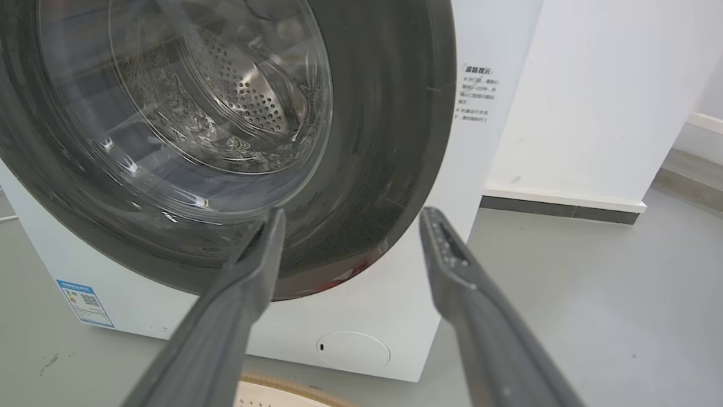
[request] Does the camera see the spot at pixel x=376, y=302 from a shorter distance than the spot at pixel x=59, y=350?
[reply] Yep.
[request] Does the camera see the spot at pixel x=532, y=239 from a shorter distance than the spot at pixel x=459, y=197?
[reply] Nope.
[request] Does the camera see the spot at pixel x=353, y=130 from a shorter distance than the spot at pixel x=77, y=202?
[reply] Yep.
